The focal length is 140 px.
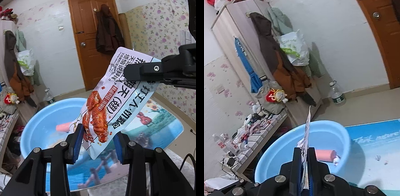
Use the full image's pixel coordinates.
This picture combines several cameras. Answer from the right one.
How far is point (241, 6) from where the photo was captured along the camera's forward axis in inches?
45.36

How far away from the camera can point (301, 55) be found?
1280mm

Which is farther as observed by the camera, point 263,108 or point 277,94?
point 263,108

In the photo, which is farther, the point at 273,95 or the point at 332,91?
the point at 332,91

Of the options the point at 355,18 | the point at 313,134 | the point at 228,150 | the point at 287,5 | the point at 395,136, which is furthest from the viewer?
the point at 287,5

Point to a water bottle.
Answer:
(337, 94)

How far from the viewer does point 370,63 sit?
1486 millimetres

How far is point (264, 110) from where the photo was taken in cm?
140.0

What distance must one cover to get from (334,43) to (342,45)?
0.101 meters

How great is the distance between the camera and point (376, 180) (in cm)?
23.3

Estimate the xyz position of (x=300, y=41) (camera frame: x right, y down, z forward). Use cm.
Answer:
(-1.3, -57.0, 131.5)

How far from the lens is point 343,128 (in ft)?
1.037

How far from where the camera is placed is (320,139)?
0.395m

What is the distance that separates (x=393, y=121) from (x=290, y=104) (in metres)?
1.160

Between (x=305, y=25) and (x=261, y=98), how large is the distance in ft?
3.483

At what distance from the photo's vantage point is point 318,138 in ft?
1.312

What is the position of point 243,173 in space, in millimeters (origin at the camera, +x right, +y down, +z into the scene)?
(-509, 631, 972)

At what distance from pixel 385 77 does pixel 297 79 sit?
1.085 m

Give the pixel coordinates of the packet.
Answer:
[307,134]
